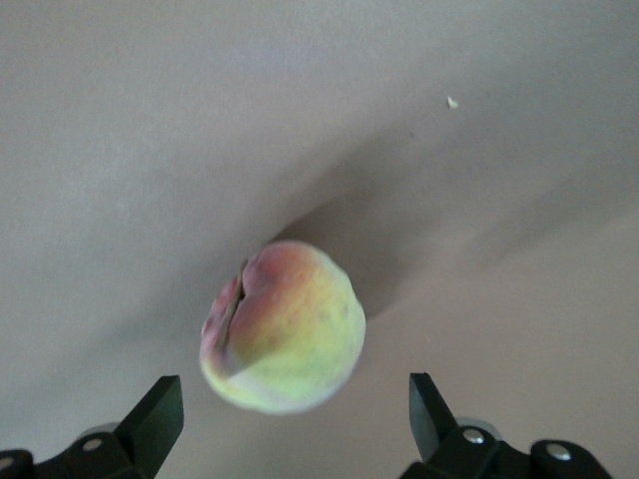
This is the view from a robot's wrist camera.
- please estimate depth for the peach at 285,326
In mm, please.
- ~160 millimetres
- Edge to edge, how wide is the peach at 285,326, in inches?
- ~3.1 inches
